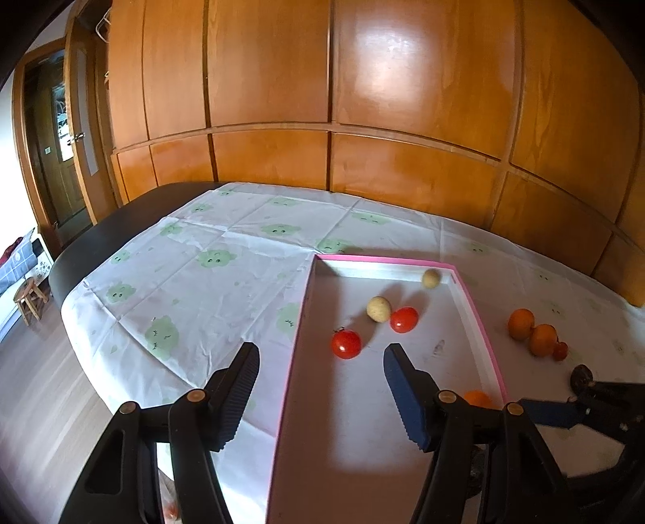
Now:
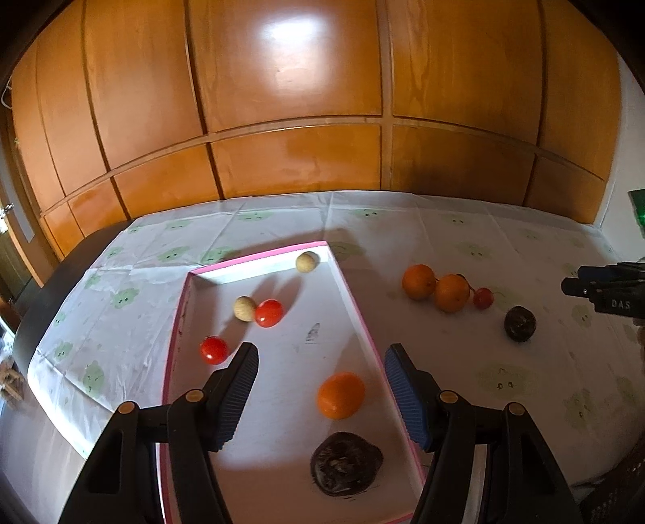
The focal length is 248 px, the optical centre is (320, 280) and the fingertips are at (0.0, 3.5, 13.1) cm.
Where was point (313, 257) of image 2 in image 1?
[438, 277]
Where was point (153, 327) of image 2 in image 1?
[257, 300]
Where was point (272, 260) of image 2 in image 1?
[401, 268]
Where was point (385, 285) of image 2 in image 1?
[492, 319]
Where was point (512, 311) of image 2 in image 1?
[578, 368]
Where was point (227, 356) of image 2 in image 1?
[359, 352]
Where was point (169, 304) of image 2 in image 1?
[278, 280]
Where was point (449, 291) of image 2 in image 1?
[544, 338]
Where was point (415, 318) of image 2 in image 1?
[514, 355]
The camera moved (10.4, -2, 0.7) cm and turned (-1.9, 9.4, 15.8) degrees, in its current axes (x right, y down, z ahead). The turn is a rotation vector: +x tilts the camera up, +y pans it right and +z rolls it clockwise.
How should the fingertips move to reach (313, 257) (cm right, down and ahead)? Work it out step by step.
Same point in image 1: (438, 277)
Lens distortion: too large to triangulate
Depth by eye ≈ 30.8 cm
Right of the camera = (x - centre x) · depth / focal length = (313 - 320) · 30.8 / 248 = -0.9 cm
Down from the camera = (y - centre y) · depth / focal length = (257 - 280) · 30.8 / 248 = -2.9 cm
From the fingertips = (right, down, depth) - fingertips = (-0.9, -2.9, 30.8) - (0.0, 3.5, 13.1) = (-0.9, -6.4, 17.7) cm
Between the fingers? no
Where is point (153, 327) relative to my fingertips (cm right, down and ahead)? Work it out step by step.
Same point in image 1: (257, 300)
Lens distortion: too large to triangulate
Depth by eye ≈ 26.7 cm
Right of the camera ≈ -21.8 cm
Down from the camera ≈ 6.0 cm
From the fingertips = (right, down, depth) - fingertips = (-21.8, 6.0, 26.7) - (0.0, 3.5, 13.1) = (-21.8, 2.5, 13.6) cm
Between the fingers? no
